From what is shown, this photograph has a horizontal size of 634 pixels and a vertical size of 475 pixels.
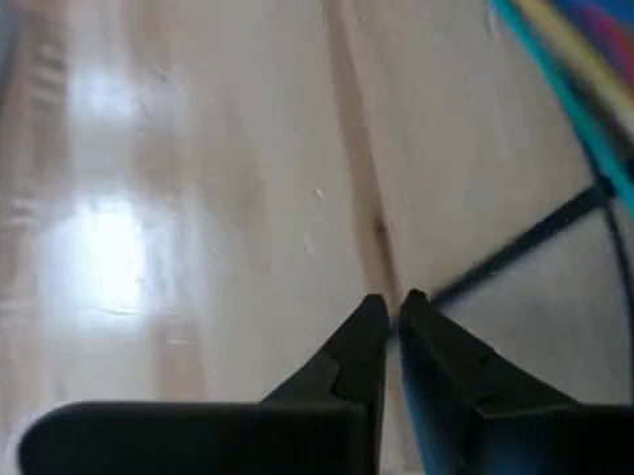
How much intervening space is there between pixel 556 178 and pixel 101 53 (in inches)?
8.99

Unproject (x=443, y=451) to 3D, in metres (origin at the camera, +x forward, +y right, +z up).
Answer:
(0.067, 0.020, -0.035)

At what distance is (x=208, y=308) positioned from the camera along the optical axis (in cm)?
16.2

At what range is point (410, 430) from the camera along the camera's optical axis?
112 mm

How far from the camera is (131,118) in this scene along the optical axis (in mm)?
205

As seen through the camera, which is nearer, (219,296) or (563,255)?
(563,255)

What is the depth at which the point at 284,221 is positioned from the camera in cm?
14.5

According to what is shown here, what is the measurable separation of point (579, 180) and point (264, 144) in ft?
0.33

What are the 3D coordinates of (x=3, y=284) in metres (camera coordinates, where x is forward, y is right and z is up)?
(0.268, -0.187, -0.028)

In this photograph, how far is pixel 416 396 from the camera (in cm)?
8.1

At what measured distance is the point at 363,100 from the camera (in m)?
0.13

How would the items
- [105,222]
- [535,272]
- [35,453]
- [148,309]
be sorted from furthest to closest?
[105,222] → [148,309] → [535,272] → [35,453]

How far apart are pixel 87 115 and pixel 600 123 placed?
0.23 m

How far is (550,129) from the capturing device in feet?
0.32

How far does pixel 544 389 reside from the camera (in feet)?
0.19

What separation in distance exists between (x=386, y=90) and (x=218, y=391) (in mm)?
117

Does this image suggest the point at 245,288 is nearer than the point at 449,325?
No

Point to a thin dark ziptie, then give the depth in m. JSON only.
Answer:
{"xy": [531, 244], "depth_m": 0.099}
